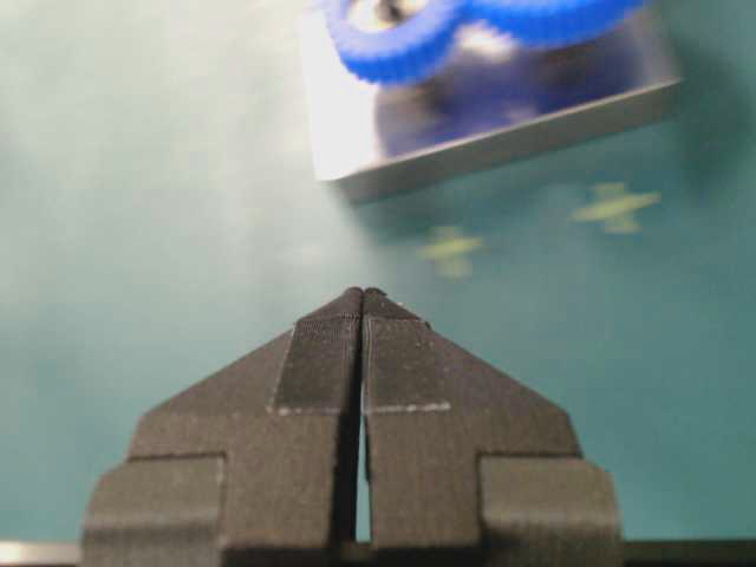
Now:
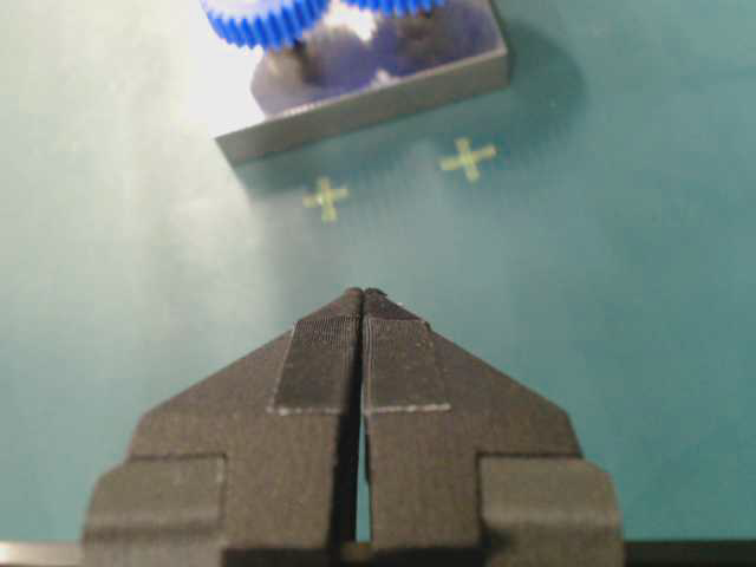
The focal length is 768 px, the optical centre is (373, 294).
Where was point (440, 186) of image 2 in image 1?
[582, 239]
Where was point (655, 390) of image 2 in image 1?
out of view
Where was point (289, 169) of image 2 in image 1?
[411, 215]
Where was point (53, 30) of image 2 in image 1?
[155, 50]
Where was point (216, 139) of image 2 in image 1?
[331, 182]
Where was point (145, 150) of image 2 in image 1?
[255, 188]
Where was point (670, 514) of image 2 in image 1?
out of view
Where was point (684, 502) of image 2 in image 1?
out of view
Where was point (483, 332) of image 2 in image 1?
[637, 418]
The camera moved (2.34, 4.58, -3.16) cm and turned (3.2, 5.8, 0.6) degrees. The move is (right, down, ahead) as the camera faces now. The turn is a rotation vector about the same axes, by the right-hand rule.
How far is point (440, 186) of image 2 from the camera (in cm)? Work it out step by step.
In image 1: (582, 239)
Lens distortion: small
Corrected for the turn = (582, 239) rotated by (-3.2, -5.8, -0.6) degrees = (500, 281)
Disparity in y = 281 - 186 = 95 px
Pixels from centre = 281 - 294 = -13 px
Depth = (focal length * move down - pixels from centre * move ahead) / disparity = (768 * 4.58 - (-13) * (-3.16)) / 95 = (3517.44 - 41.08) / 95 = 3476.36 / 95 = 36.6 cm
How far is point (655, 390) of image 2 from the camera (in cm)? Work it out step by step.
In image 1: out of view, so can't triangulate
Depth by eye ≈ 30.0 cm
